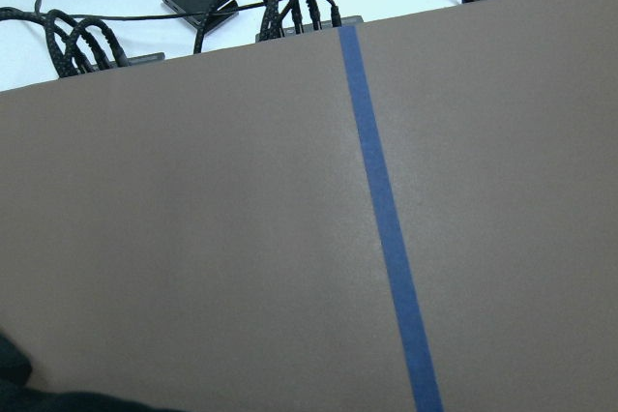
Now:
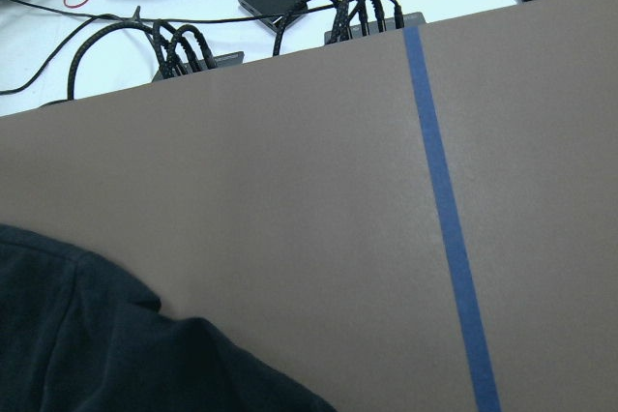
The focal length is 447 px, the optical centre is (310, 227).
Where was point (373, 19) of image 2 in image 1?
[309, 21]
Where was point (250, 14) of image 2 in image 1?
[174, 11]
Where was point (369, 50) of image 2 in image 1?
[301, 50]
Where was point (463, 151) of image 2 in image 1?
[408, 169]
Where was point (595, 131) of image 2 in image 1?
[553, 146]
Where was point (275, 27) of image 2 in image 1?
[199, 26]
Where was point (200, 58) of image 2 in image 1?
[111, 58]
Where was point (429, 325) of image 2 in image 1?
[372, 384]
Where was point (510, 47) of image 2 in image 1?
[457, 52]
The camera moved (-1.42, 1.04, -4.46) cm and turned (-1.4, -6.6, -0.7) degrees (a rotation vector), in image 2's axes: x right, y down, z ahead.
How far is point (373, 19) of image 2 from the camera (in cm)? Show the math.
Match in image 1: (309, 21)
Lens distortion: small
With the camera's turn undone = (309, 21) rotated by (1.4, 6.6, 0.7) degrees = (364, 6)
Parallax in y = 6 - 19 = -13 px
Pixels from centre = 6 - 227 = -221 px
Depth = (focal length × move down - pixels from centre × move ahead) / parallax = (447 × 1.04 - (-221) × (-4.46)) / (-13) = (464.88 - 985.66) / (-13) = -520.78 / (-13) = 40.1 cm
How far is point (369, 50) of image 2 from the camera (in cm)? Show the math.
Match in image 1: (301, 50)
Lens distortion: small
With the camera's turn undone = (301, 50) rotated by (1.4, 6.6, 0.7) degrees = (355, 37)
Parallax in x = 355 - 369 = -14 px
Pixels from centre = 355 - 310 = 45 px
Depth = (focal length × move right - pixels from centre × move ahead) / parallax = (447 × (-1.42) - 45 × (-4.46)) / (-14) = (-634.74 - (-200.7)) / (-14) = -434.04 / (-14) = 31.0 cm
